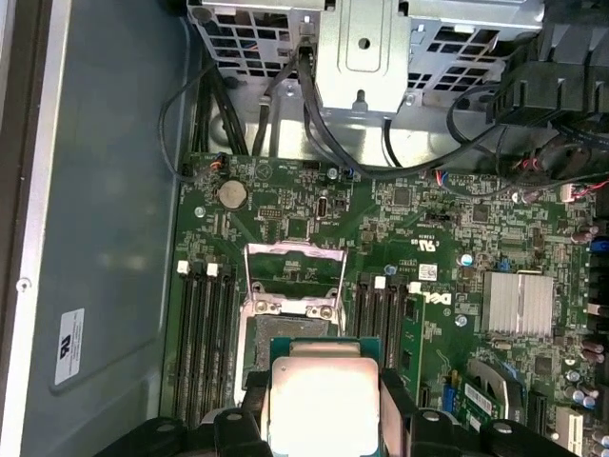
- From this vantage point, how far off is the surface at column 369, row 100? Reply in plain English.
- 0.197 m, roughly.
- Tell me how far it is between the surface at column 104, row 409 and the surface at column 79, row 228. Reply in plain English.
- It comes to 0.101 m.
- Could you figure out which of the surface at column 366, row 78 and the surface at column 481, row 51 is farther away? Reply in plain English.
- The surface at column 481, row 51, it's more distant.
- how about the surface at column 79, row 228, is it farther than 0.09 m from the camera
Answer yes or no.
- Yes
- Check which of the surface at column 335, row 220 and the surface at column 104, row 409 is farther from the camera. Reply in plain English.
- That's the surface at column 335, row 220.
